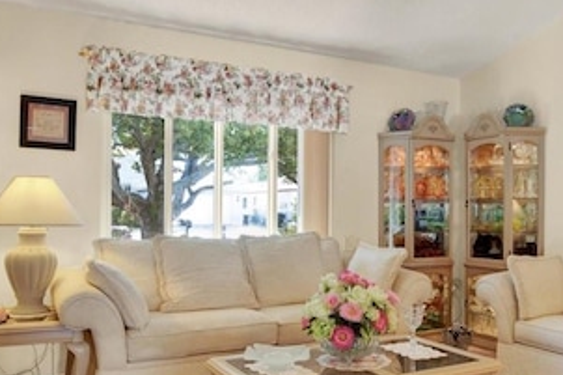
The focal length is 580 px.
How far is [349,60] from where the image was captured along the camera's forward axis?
4.92 metres

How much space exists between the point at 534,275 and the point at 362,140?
1895mm

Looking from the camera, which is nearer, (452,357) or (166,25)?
(452,357)

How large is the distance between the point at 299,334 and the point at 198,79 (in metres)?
1.97

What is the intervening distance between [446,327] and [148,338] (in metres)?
2.73

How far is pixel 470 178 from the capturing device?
4936 mm

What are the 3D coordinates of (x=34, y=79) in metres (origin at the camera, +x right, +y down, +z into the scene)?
(-1.59, -0.70, 3.87)

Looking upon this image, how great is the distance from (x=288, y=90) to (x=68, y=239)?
195 cm

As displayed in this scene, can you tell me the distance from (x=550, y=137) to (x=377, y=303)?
2.74m

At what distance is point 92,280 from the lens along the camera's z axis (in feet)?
10.5

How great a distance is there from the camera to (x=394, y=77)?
16.8 feet

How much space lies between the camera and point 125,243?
3.83 metres

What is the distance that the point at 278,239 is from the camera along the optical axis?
4254 mm

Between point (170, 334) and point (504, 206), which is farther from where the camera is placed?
point (504, 206)

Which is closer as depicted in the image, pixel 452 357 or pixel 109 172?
pixel 452 357

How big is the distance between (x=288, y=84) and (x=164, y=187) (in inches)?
49.0

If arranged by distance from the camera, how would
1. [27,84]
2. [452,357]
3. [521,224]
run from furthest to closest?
[521,224], [27,84], [452,357]

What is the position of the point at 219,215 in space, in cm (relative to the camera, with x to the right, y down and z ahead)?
(-47, 22, 448)

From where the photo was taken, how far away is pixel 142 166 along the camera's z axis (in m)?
4.24

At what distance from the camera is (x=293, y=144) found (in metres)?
4.80

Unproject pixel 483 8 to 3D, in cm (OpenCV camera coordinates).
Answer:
(148, -130, 416)

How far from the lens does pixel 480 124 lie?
4792mm

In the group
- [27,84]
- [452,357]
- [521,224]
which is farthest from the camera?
[521,224]
